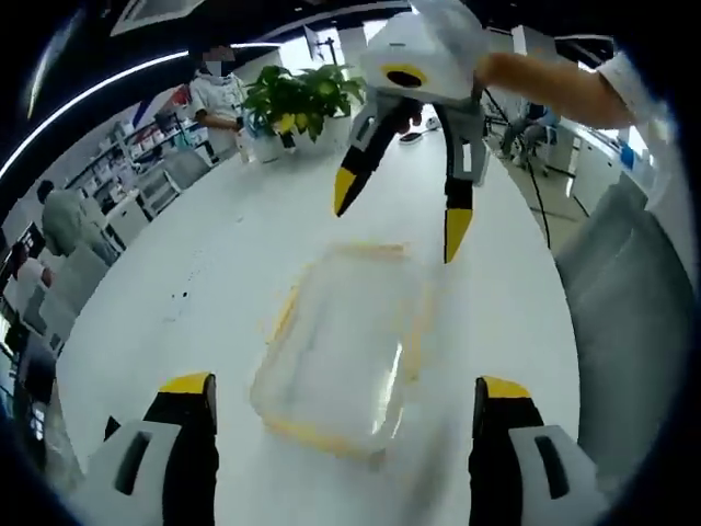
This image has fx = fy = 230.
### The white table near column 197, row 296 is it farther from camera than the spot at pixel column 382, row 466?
yes

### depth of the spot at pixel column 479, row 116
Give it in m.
0.119 m

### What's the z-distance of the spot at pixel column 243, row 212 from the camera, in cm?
53.1 cm

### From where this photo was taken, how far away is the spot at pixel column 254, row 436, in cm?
17.5 cm

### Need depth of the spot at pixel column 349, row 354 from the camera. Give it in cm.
23.2 cm

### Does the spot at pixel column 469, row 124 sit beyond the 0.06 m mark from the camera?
yes

